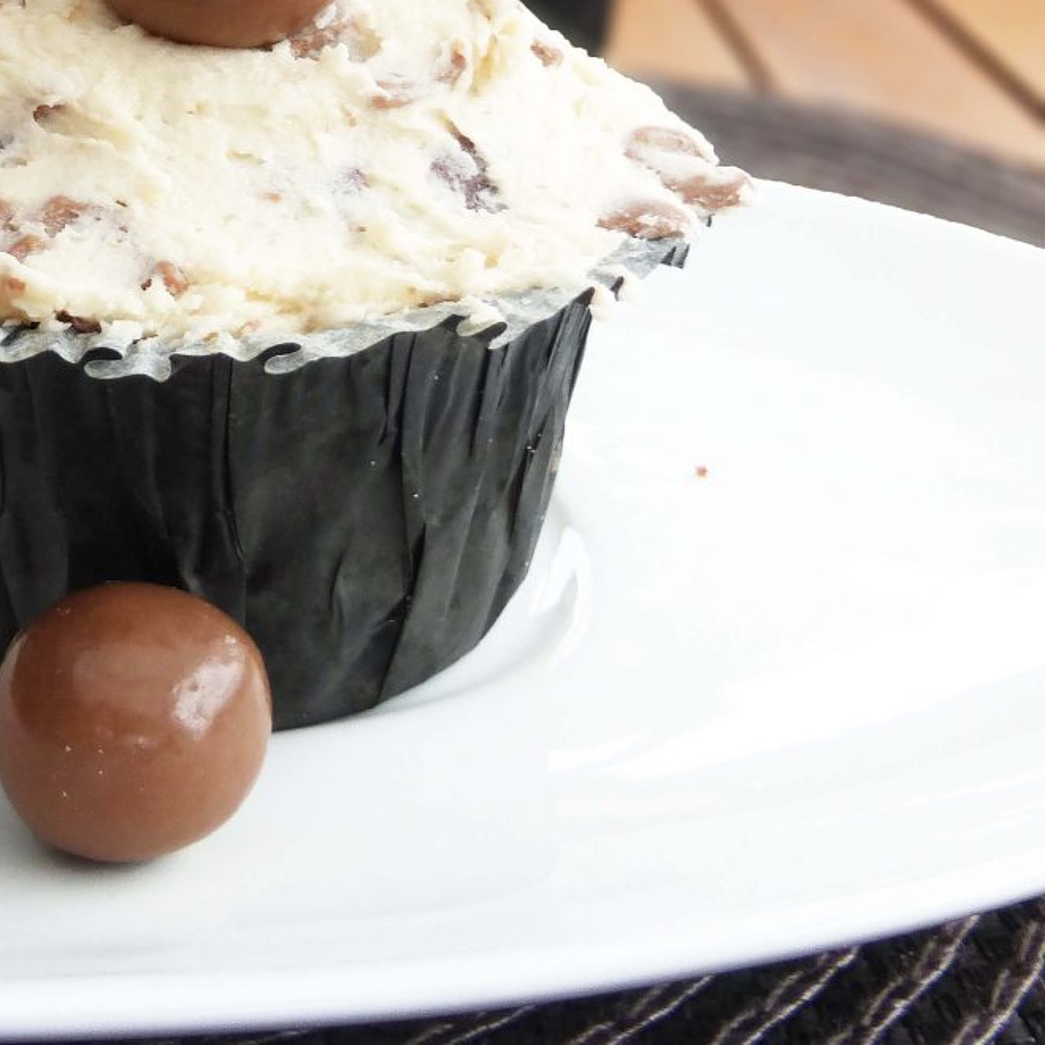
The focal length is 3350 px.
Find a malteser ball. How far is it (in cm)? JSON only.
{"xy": [127, 722], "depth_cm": 20.4}
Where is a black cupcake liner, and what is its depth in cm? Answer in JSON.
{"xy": [199, 471], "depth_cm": 22.6}
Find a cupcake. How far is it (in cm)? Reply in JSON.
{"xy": [199, 237], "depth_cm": 21.9}
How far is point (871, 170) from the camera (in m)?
0.340
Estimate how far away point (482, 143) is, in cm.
23.1
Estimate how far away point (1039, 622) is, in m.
0.229
